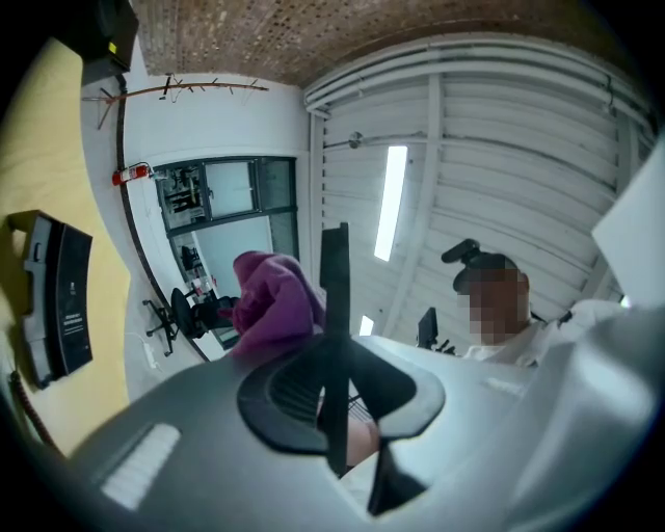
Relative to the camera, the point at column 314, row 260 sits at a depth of 3.119m.
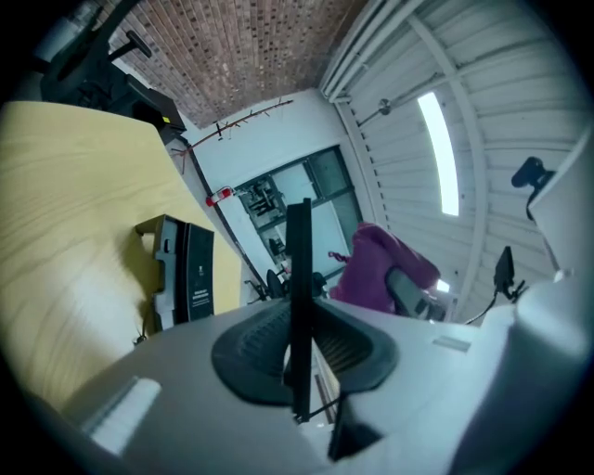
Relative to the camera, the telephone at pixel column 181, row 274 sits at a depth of 0.174m.
